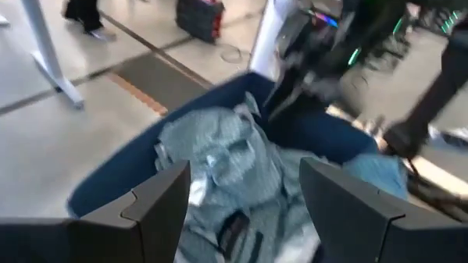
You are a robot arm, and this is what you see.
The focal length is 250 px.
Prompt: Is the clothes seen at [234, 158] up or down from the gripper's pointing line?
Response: down

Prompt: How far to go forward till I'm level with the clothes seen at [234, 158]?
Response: 8.9 inches

